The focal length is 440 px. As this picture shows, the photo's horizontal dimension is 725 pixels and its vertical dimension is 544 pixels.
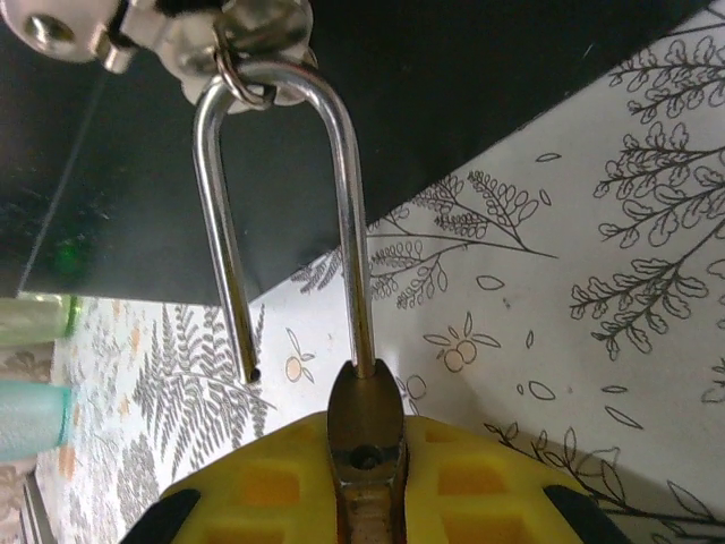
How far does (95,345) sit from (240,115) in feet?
1.16

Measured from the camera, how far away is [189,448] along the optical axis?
0.20m

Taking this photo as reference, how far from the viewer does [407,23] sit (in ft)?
0.21

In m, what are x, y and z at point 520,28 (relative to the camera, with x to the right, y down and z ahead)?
(0.024, -0.038, 0.069)

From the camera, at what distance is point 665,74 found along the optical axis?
0.07 metres

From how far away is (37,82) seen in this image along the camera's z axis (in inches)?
2.42

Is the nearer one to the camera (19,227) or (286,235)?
(19,227)

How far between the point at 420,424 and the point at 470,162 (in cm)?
5.8

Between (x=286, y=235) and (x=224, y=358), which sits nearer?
(x=286, y=235)

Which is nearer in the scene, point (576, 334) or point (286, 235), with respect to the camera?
point (576, 334)

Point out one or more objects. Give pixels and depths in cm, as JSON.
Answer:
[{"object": "brass padlock", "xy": [365, 414], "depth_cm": 7.8}]

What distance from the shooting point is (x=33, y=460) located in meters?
0.56

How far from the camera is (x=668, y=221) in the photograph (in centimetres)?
7.0

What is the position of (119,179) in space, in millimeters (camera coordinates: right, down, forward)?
(-47, -18, 84)

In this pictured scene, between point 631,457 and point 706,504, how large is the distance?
10 millimetres

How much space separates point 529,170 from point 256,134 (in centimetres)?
5.4

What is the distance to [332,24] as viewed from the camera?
0.06 meters

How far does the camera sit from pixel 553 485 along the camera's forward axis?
63 millimetres
